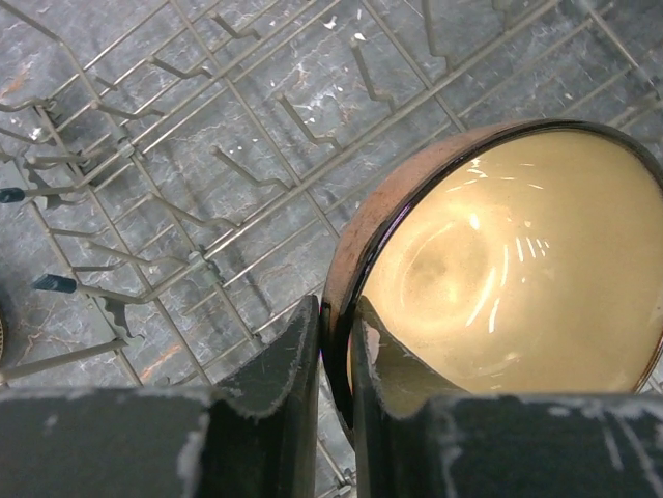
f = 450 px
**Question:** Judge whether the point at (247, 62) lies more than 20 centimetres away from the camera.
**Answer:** Yes

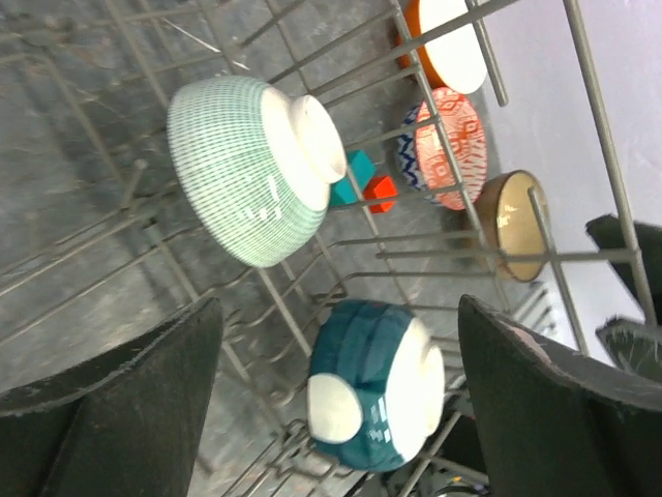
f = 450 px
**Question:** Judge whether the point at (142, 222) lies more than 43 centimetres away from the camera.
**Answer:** No

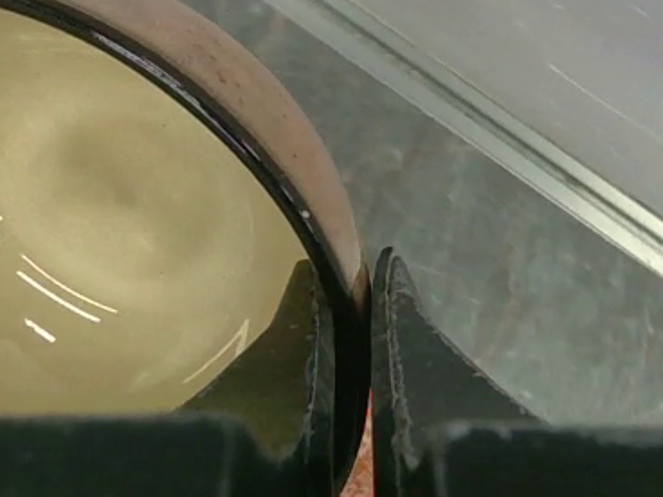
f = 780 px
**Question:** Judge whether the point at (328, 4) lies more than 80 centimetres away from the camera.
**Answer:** No

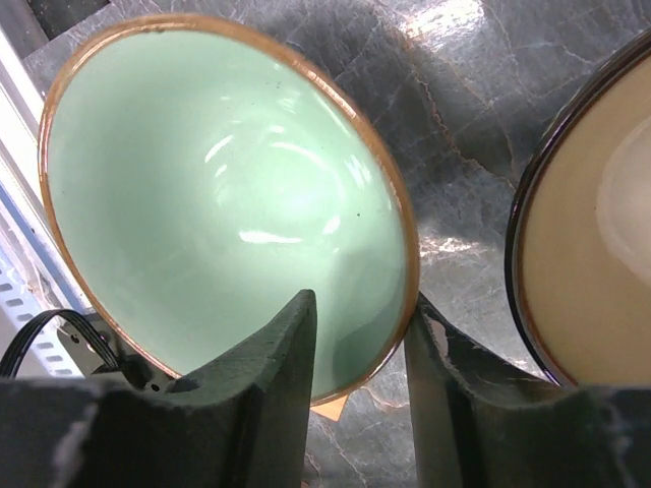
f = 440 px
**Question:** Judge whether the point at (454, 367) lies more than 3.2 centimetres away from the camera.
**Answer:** Yes

